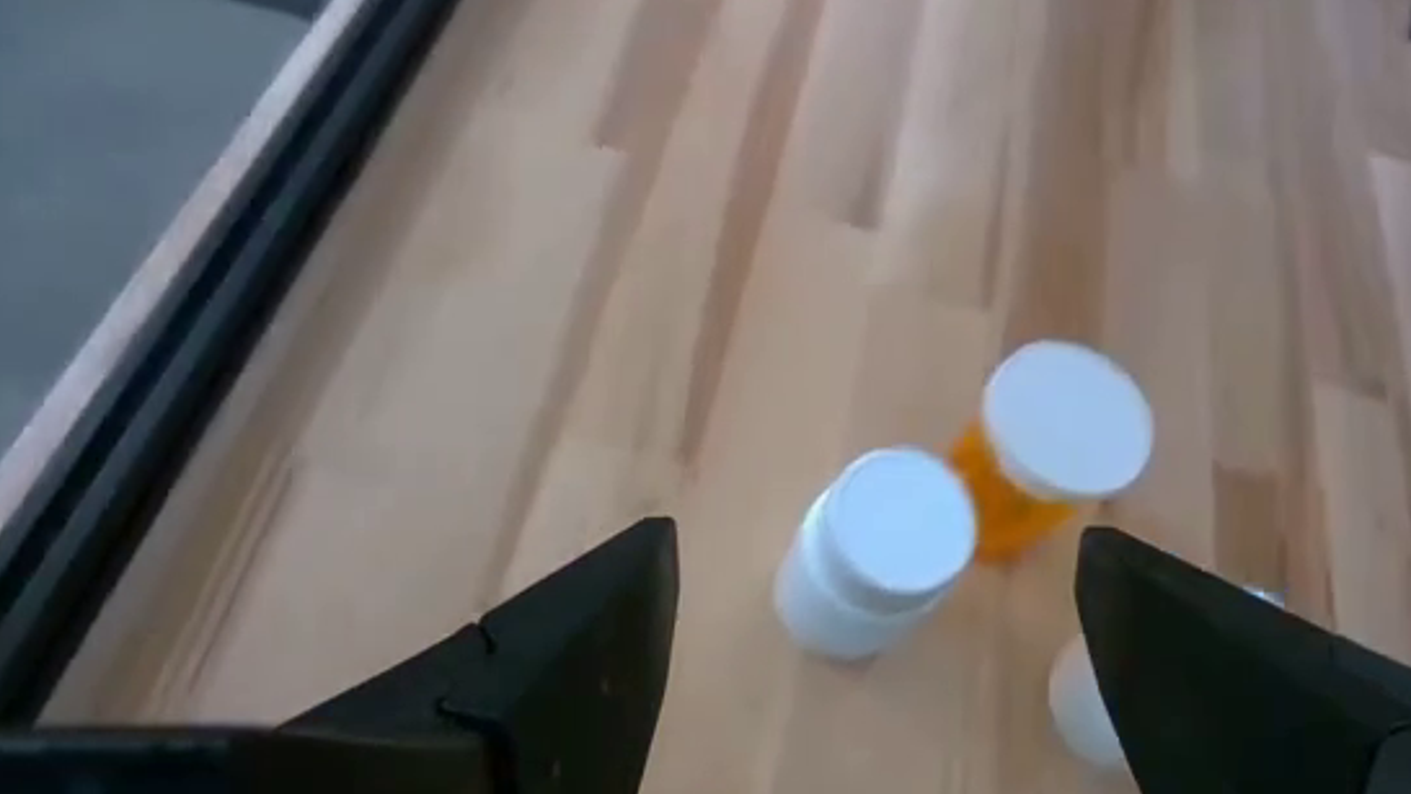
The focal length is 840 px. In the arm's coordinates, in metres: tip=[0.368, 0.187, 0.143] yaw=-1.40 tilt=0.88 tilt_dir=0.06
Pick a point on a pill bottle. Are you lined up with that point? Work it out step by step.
Pill bottle: pixel (874, 562)
Where the gripper would land if lowered vertically: (786, 745)
Gap right in the picture ≈ 0.013 m
Gap up in the picture ≈ 0.028 m
Picture right, in the arm's axes = (cos(yaw), sin(yaw)) = (cos(-1.40), sin(-1.40)) = (0.170, -0.985)
Picture up, in the arm's axes = (-sin(yaw), cos(yaw)) = (0.985, 0.170)
Move = gap right · picture right + gap up · picture up = 0.013 · (0.170, -0.985) + 0.028 · (0.985, 0.170) = (0.030, -0.008) m
Goal = tip + move = (0.368, 0.187) + (0.030, -0.008) = (0.398, 0.179) m
Distance to move = √(0.030² + (-0.008)²) = 0.031 m
Lined up (within 0.02 m)? 0.031 ≥ 0.02, so no
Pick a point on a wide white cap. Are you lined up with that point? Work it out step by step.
Wide white cap: pixel (898, 518)
Where the gripper would land if lowered vertically: (786, 745)
Gap right in the picture ≈ 0.018 m
Gap up in the picture ≈ 0.040 m
Picture right, in the arm's axes = (cos(yaw), sin(yaw)) = (cos(-1.40), sin(-1.40)) = (0.170, -0.985)
Picture up, in the arm's axes = (-sin(yaw), cos(yaw)) = (0.985, 0.170)
Move = gap right · picture right + gap up · picture up = 0.018 · (0.170, -0.985) + 0.040 · (0.985, 0.170) = (0.042, -0.011) m
Goal = tip + move = (0.368, 0.187) + (0.042, -0.011) = (0.410, 0.176) m
Distance to move = √(0.042² + (-0.011)²) = 0.043 m
Lined up (within 0.02 m)? 0.043 ≥ 0.02, so no
